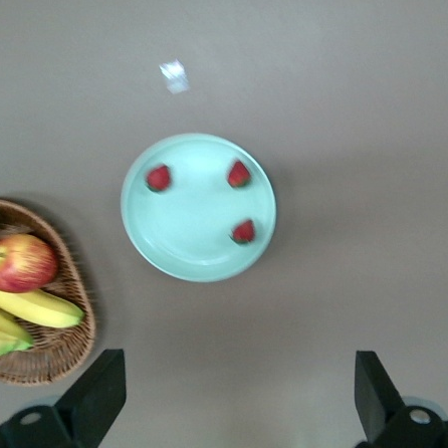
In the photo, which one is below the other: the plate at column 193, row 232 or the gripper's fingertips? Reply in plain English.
In the photo, the gripper's fingertips are below the plate at column 193, row 232.

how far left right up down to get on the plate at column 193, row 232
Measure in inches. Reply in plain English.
The lateral and vertical move bringing the gripper in line with the plate is 3.6 in left and 0.0 in up.

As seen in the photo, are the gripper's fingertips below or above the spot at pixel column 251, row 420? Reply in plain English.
The gripper's fingertips appear above the spot at pixel column 251, row 420 in the photo.

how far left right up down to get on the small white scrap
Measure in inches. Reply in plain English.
The lateral and vertical move bringing the gripper in line with the small white scrap is 4.1 in left and 7.9 in up.

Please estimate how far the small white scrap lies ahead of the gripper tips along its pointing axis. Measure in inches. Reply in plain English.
The forward offset of the small white scrap from the gripper's fingertips along the approach axis is 13.3 in.

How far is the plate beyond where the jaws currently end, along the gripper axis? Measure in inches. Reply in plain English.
The forward distance from the fingertips along the gripper's axis to the plate is 14.7 in.

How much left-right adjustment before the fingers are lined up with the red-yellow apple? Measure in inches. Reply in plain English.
The lateral shift required before the jaws line up with the red-yellow apple is 11.6 in left.

